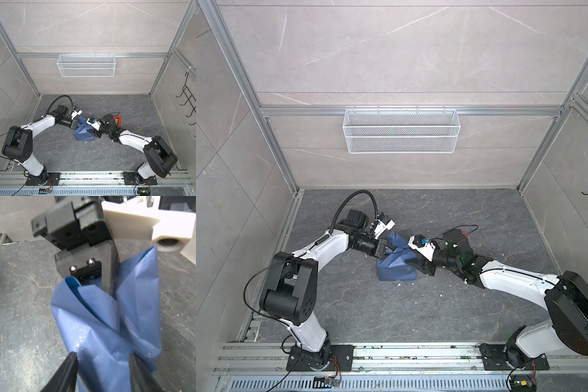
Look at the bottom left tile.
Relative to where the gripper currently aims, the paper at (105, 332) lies 0 inches right and 1 inch up.
